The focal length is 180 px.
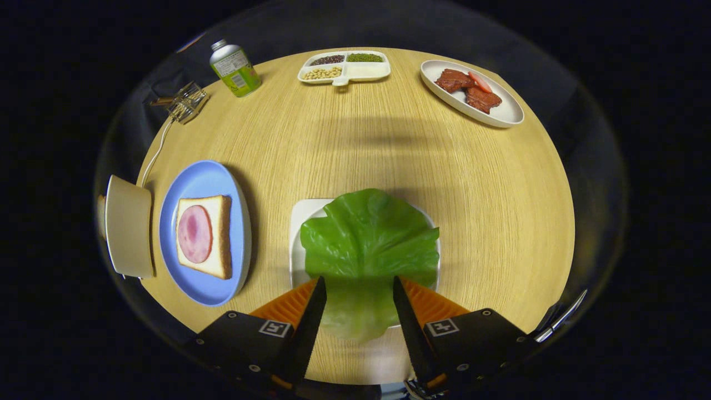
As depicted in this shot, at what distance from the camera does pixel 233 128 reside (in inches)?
8.71

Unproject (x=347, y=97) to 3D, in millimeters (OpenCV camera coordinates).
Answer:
(-19, -181, 217)

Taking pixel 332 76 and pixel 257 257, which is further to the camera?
pixel 332 76

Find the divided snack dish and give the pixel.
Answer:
[344,68]

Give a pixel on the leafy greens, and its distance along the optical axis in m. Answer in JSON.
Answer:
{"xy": [366, 244], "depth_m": 0.148}

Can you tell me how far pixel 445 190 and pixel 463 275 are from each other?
108 millimetres

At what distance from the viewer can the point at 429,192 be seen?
18.1 centimetres

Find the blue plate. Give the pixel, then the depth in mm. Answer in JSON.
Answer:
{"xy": [208, 183], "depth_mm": 182}

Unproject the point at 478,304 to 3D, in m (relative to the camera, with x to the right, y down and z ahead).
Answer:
(0.135, 0.127, 0.147)

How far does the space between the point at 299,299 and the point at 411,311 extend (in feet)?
0.241

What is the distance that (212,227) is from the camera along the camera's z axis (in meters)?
0.155

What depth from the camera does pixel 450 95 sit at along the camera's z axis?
174mm

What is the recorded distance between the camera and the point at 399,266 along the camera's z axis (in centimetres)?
14.8

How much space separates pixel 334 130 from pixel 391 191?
11.3cm

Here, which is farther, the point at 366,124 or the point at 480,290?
the point at 366,124

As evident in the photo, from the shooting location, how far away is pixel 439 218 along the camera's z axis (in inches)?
6.84

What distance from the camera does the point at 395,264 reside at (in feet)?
0.486

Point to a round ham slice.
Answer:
(194, 233)

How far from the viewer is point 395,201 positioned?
158 mm

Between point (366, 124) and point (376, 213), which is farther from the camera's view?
point (366, 124)

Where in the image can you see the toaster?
[128,225]

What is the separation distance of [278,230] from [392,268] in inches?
4.91

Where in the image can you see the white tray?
[297,222]
